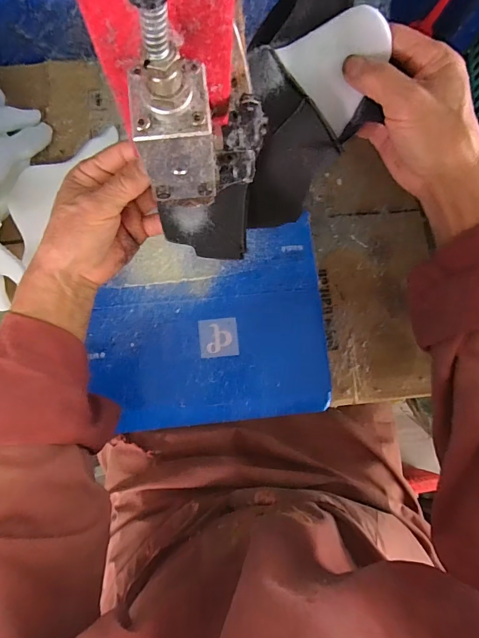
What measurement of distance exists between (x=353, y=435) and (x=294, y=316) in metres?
0.201

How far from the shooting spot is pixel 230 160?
227mm

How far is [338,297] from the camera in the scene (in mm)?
479

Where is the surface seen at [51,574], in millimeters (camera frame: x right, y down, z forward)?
(-140, 190, 286)

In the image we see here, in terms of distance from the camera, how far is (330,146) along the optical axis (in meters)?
0.297

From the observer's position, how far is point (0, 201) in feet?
1.410

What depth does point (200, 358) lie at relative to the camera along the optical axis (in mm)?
458

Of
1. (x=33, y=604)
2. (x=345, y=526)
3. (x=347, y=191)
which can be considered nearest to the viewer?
(x=33, y=604)

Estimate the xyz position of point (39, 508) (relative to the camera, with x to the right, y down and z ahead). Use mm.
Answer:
(-149, 141, 284)

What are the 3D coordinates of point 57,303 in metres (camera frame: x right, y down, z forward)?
(-0.144, -0.013, 0.300)

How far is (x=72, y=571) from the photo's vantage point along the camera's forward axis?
29.7 centimetres

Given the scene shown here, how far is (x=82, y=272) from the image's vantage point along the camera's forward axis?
299mm

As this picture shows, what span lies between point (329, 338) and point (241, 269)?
138 millimetres

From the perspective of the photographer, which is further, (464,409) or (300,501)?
(300,501)

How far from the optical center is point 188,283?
18.25 inches

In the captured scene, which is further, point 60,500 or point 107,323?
point 107,323

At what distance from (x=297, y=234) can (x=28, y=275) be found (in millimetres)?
312

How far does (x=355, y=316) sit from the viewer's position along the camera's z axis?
1.574 ft

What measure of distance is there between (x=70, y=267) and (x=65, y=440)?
136mm

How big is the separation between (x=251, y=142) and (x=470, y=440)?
261 mm

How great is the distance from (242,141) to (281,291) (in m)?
0.288

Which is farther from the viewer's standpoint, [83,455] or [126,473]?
[126,473]

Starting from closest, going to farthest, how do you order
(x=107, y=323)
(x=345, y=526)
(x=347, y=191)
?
(x=345, y=526) < (x=107, y=323) < (x=347, y=191)
